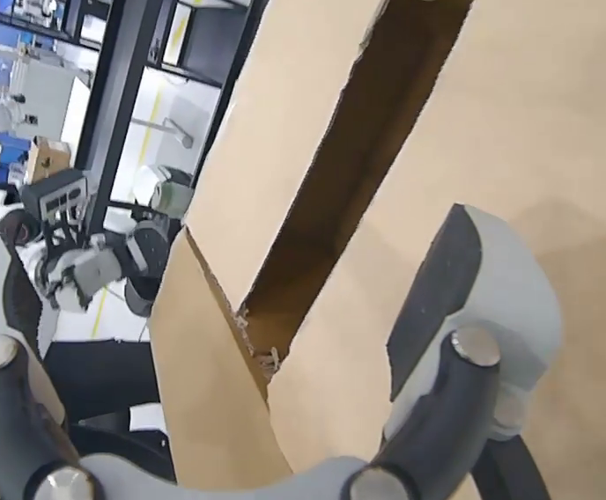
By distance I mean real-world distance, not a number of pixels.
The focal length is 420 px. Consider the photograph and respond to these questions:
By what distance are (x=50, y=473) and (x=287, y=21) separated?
0.274 metres

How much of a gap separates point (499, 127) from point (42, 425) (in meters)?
0.160

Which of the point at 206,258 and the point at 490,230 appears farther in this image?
the point at 206,258

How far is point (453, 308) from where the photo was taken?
84 mm

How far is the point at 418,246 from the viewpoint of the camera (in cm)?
18.1

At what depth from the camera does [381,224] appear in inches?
7.73

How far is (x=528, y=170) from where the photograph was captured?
0.149 metres

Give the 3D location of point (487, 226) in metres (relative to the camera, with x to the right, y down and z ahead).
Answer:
(0.037, -0.004, 0.091)

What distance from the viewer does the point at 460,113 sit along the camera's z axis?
0.552 feet

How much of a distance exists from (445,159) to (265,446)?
0.179 metres

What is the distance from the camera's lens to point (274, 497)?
0.066 metres

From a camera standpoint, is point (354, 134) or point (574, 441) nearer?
point (574, 441)

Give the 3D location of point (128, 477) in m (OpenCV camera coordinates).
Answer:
(-0.026, 0.034, 0.065)

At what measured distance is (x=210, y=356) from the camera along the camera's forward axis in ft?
0.995

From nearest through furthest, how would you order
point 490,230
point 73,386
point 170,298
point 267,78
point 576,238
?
point 490,230
point 576,238
point 267,78
point 170,298
point 73,386

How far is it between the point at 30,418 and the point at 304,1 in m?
0.261

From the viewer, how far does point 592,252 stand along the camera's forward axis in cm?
13.5

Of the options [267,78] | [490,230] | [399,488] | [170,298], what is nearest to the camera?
[399,488]

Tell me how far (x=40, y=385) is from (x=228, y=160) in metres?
0.261

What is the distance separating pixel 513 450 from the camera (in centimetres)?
9.1

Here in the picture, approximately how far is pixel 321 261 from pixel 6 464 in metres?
0.355

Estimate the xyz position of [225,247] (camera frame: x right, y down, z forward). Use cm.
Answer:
(-5.9, 0.2, 31.4)

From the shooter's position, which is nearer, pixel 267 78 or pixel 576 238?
pixel 576 238
